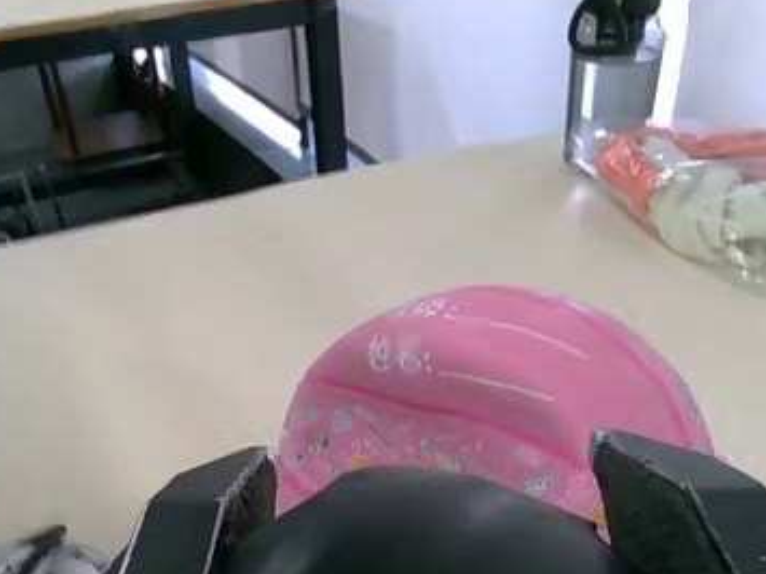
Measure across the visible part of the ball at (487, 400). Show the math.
Physical size ≈ 16.9 cm
Edges: (294, 394), (697, 408)
Size in pixels = √((697 − 294)² + (408 − 394)²) = 403 px
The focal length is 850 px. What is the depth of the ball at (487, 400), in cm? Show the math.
Depth = focal length × physical size / size in pixels = 850 × 16.9 / 403 = 35.6 cm
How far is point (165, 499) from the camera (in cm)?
7.8
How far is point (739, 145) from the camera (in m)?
0.700
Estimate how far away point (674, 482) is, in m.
0.074
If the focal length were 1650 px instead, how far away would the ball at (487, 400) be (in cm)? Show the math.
Depth = focal length × physical size / size in pixels = 1650 × 16.9 / 403 = 69.2 cm
